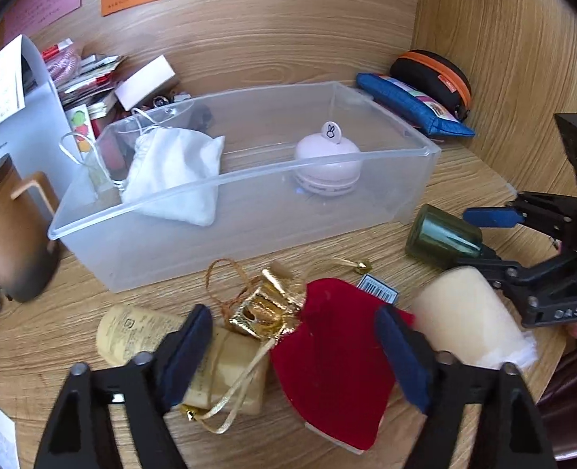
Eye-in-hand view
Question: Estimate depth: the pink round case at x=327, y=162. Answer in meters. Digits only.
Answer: 0.130

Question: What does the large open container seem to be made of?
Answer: It seems to be made of clear plastic.

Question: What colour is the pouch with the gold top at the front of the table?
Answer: Dark red

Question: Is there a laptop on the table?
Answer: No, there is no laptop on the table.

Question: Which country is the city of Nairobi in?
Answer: Kenya

